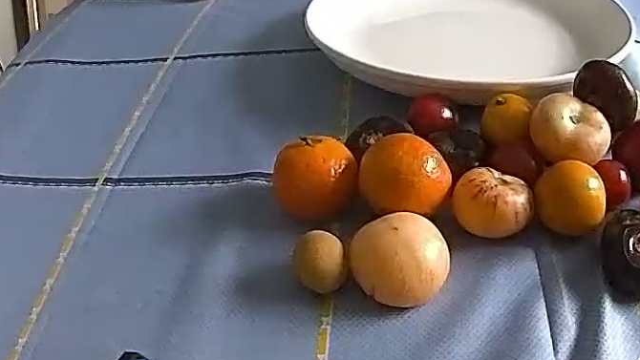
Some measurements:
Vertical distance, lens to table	21.1 centimeters
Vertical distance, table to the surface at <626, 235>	2.0 centimeters
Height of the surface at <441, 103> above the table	2.6 centimeters
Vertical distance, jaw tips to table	10.1 centimeters
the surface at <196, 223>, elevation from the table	0.0 centimeters
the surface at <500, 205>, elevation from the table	2.5 centimeters
